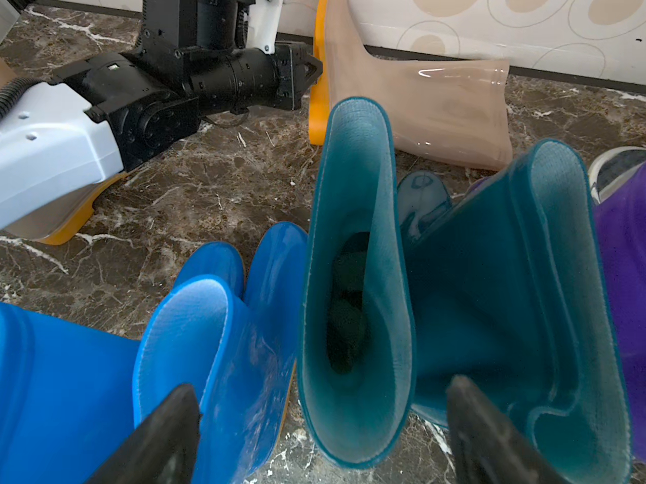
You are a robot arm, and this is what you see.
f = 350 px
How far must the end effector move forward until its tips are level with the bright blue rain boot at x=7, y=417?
approximately 33 mm
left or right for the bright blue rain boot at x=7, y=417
left
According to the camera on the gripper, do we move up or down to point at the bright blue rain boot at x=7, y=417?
down
